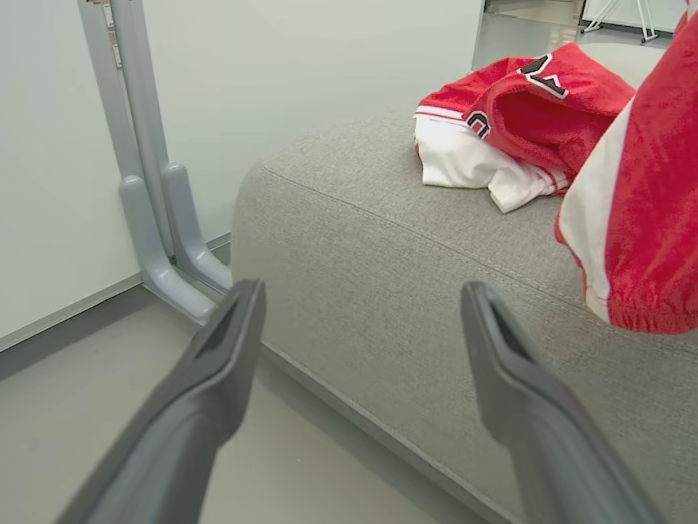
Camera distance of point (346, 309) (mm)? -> Approx. 466 mm.
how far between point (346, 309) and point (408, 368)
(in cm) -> Approx. 8.0 cm.
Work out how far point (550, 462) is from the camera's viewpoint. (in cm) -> Approx. 6.9 cm.
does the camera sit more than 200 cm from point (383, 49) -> No.
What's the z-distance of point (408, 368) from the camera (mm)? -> Approx. 436 mm.
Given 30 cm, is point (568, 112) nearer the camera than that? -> No.
